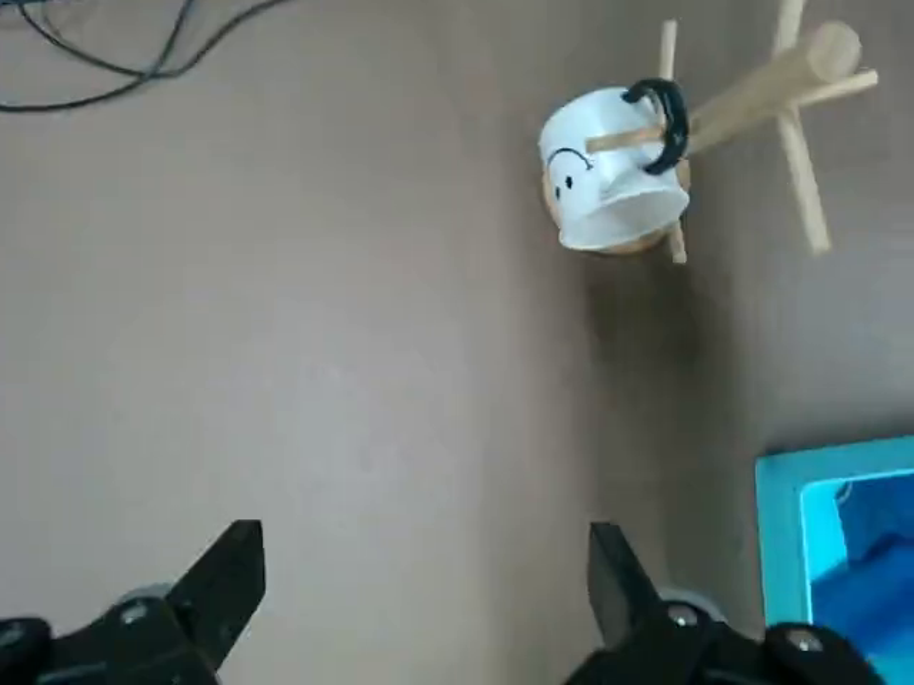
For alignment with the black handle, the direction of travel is right.
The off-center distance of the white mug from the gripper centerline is 0.106 m to the right.
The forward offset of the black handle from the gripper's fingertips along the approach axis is 0.222 m.
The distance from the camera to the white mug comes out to 0.380 m.
